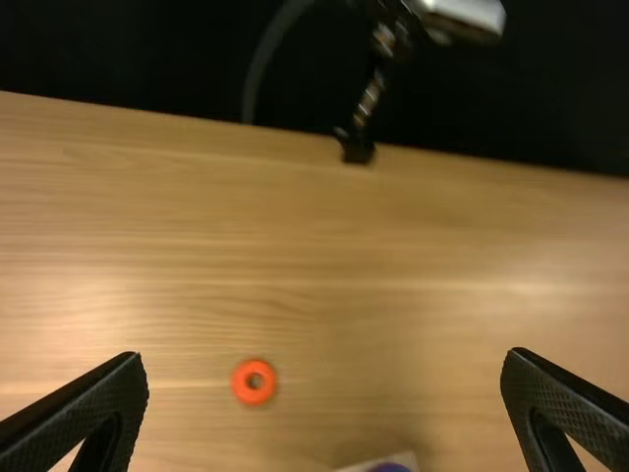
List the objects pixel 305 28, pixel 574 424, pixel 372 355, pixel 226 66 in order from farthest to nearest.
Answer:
pixel 226 66 → pixel 305 28 → pixel 372 355 → pixel 574 424

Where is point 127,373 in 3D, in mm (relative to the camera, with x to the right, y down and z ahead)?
(-37, 27, 74)

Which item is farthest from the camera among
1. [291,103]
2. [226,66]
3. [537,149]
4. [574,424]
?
[537,149]

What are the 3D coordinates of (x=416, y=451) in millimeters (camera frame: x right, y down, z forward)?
(103, 228, 399)

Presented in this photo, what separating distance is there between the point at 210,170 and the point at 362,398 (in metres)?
0.33

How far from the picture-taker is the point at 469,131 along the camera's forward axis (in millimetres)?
748

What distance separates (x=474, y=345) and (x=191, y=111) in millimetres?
565

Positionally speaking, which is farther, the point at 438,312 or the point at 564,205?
the point at 564,205

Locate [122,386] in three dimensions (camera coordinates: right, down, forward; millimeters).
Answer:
(-37, 29, 72)

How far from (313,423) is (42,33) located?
0.60 m

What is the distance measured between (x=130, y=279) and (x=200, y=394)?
0.14 metres

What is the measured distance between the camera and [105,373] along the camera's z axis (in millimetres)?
71

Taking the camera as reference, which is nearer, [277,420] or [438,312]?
[277,420]

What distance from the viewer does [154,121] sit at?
51.0 cm

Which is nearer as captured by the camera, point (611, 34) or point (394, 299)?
point (394, 299)

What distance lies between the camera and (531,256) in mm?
582

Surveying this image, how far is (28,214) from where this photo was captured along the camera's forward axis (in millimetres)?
407

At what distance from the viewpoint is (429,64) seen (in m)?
0.61

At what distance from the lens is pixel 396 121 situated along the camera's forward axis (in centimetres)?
71.6

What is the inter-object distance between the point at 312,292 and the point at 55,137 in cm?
36.2

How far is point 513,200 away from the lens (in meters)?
0.63

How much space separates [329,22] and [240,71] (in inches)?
6.14

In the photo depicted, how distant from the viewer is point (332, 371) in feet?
1.37
